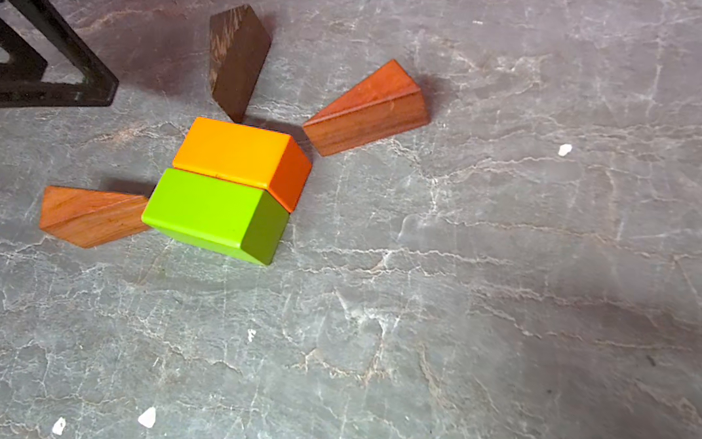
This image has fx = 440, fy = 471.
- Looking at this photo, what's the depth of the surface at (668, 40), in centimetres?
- 21.9 cm.
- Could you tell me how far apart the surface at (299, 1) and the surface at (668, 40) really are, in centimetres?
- Around 23.6 cm.
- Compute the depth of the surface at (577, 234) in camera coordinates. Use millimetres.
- Roughly 197 mm.
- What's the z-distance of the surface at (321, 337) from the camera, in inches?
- Approximately 8.7 in.
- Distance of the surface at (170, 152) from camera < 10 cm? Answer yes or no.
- No.
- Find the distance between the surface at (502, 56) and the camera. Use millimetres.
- Looks like 249 mm.
